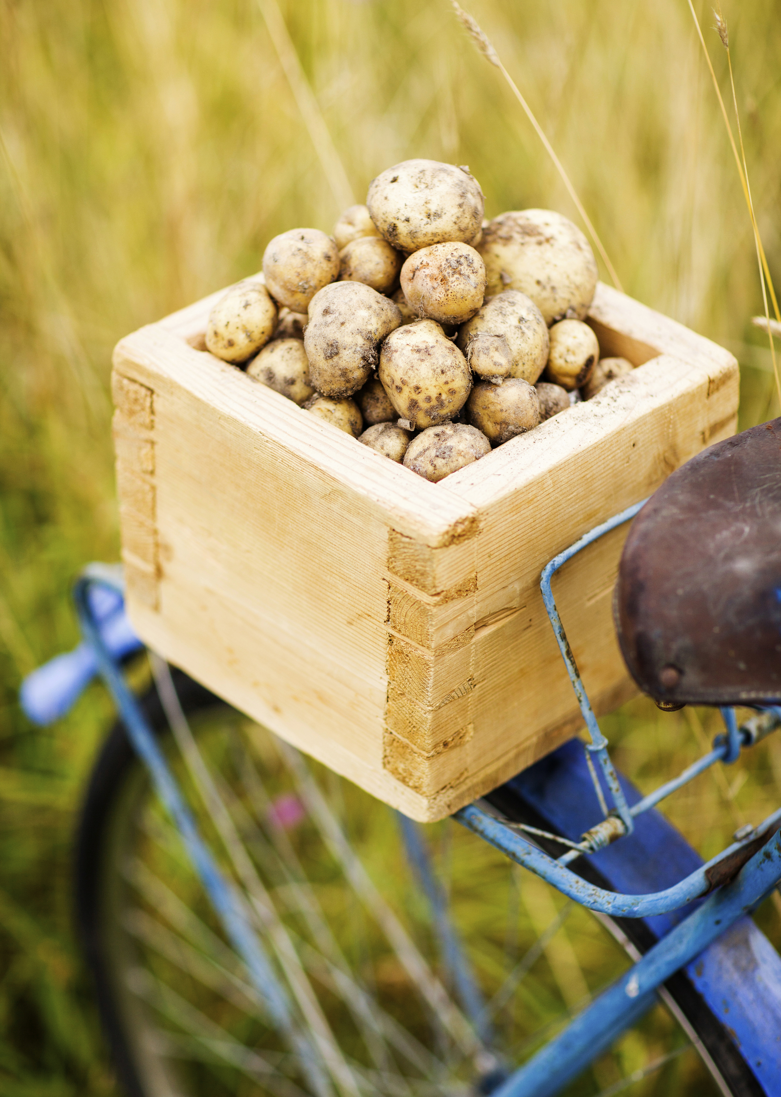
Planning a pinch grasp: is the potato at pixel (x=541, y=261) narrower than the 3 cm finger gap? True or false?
False
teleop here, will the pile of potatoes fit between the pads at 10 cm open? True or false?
False
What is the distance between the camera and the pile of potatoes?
75 cm
